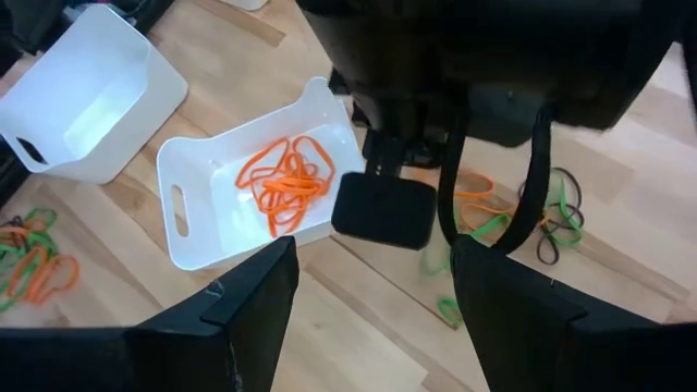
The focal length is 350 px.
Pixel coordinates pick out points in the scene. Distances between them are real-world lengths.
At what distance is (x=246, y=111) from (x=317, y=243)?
192mm

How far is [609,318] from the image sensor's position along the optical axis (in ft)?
0.200

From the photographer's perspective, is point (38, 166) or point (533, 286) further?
point (38, 166)

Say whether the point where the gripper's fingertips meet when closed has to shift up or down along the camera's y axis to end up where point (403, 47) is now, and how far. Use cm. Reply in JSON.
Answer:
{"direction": "up", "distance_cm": 7.7}

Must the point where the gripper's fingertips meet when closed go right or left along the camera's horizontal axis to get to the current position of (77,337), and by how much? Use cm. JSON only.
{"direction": "left", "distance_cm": 3.7}

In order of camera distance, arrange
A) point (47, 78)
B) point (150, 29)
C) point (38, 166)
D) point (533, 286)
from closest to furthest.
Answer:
point (533, 286), point (38, 166), point (47, 78), point (150, 29)

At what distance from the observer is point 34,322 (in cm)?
43.0

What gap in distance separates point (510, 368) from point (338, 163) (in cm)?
32.6

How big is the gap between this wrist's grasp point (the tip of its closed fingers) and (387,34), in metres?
0.083

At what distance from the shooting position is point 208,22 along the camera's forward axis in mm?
499

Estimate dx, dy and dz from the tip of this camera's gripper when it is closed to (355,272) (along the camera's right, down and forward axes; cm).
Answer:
(-0.3, 6.0, 25.2)

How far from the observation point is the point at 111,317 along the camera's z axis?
0.409m

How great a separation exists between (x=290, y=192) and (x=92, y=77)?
342 mm

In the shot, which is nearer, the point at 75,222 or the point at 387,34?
the point at 387,34

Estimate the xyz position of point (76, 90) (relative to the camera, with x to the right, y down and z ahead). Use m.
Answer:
(-0.369, -0.142, 0.480)

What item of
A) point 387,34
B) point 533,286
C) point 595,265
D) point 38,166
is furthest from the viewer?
point 38,166

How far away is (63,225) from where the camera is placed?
0.461m

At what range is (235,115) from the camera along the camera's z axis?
44.5cm

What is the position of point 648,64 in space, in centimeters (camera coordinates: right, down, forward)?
(8.4, -3.6, 9.9)

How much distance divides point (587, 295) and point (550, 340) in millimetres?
14

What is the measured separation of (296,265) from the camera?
0.104m

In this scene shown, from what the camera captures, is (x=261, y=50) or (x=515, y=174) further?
(x=261, y=50)

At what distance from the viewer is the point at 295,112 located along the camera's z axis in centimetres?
40.1

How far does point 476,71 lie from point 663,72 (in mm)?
352

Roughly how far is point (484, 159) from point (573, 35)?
271mm

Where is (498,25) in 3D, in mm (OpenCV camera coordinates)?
(47, -53, 110)

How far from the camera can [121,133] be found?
41.9cm
